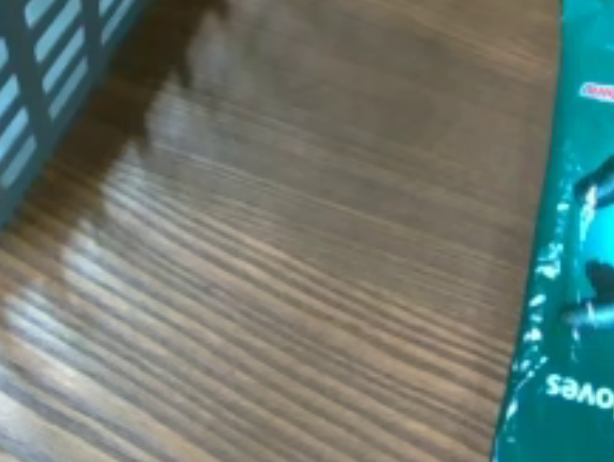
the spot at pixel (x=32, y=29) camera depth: 27.7 centimeters
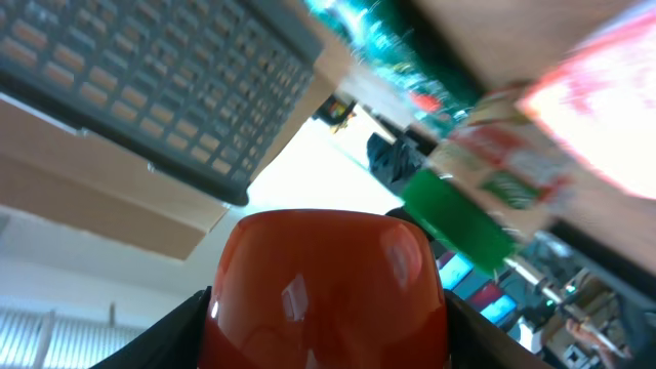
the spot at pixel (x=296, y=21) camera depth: 45.6 centimeters
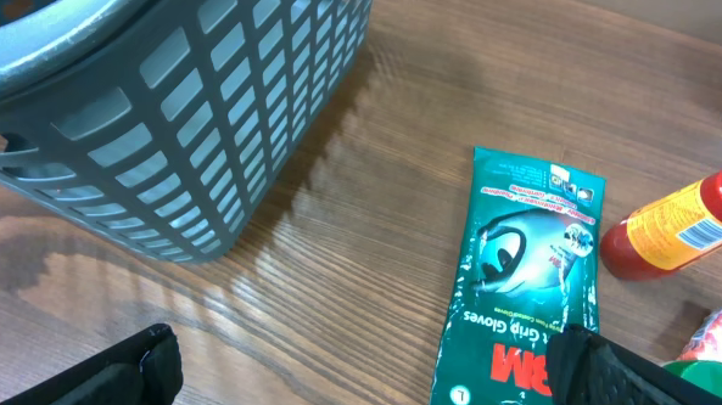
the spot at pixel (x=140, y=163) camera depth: 18.4 centimeters
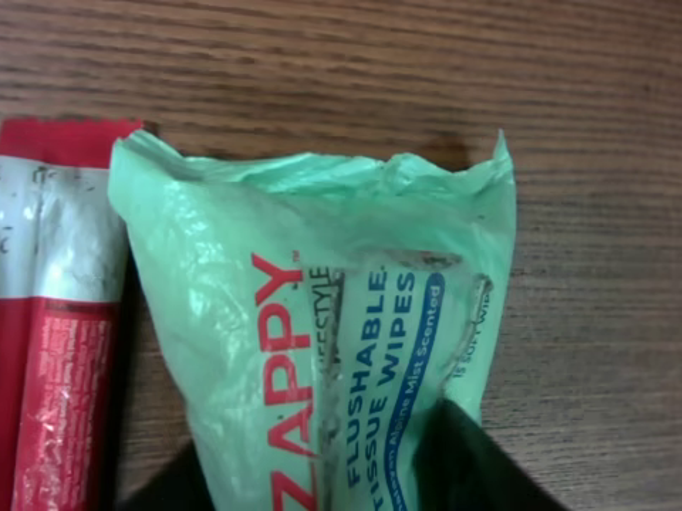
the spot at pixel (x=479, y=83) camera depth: 10.8 centimeters
